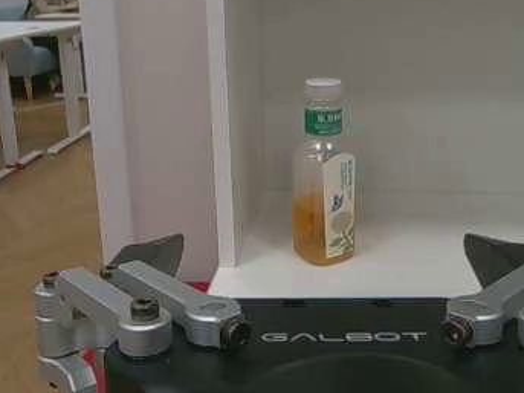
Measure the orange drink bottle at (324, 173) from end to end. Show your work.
Real span ~ 20.5 cm
Endpoints: (324, 78), (324, 265)
Span in pixels = 265 - 78 = 187 px
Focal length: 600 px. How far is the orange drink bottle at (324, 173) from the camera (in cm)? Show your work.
Distance from the camera = focal length * real span / span in pixels = 600 * 20.5 / 187 = 65.8 cm
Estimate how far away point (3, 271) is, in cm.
219.4
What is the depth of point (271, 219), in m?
0.787
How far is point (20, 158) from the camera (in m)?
3.443
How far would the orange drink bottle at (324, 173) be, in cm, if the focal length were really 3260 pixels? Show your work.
Distance from the camera = focal length * real span / span in pixels = 3260 * 20.5 / 187 = 357.4 cm
